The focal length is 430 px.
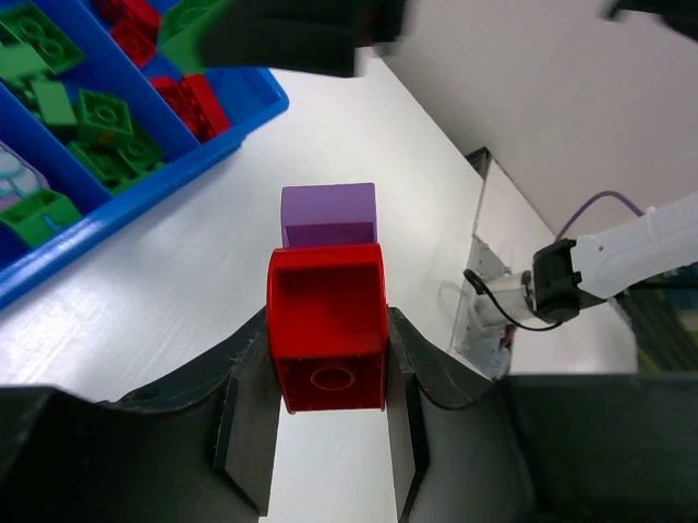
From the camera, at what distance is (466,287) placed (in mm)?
613

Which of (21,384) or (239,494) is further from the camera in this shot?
(21,384)

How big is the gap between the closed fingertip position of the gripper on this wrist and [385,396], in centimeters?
3.4

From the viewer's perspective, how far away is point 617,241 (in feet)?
1.505

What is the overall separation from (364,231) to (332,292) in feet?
0.087

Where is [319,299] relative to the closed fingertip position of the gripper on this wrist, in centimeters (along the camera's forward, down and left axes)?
(-2.5, -0.8, 0.3)

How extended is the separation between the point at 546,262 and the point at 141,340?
1.496 ft

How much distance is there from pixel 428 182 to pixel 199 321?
40.4 centimetres

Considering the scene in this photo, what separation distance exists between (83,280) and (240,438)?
0.906ft

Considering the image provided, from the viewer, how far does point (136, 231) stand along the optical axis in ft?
1.099

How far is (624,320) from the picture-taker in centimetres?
101.6

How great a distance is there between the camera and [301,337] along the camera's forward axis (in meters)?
0.121

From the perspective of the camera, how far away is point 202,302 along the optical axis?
354 millimetres

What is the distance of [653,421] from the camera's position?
32 mm

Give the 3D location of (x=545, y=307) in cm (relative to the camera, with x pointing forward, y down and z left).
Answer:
(51.8, 5.6, -23.5)

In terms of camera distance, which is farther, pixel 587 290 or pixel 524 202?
pixel 524 202

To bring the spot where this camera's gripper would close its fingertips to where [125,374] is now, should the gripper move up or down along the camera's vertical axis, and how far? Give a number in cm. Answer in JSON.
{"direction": "down", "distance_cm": 6.1}

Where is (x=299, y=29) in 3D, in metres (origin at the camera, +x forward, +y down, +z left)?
(0.201, -0.110, 0.025)

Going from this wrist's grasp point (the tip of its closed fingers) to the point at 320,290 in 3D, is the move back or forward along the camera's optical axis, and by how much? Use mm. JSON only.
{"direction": "back", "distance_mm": 24}

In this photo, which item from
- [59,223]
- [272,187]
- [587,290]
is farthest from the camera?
[587,290]

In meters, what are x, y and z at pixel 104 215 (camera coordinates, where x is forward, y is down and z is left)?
(0.242, -0.027, 0.142)

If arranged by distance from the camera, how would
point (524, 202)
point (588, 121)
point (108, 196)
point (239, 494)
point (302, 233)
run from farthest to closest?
point (524, 202) → point (588, 121) → point (108, 196) → point (302, 233) → point (239, 494)

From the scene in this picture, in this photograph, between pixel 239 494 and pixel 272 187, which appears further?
pixel 272 187

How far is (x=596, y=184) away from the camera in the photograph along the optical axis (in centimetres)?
75.3

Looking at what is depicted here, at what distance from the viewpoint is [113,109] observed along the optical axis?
1.040 feet

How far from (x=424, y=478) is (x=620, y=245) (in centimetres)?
48.2

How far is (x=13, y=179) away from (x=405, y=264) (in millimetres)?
397
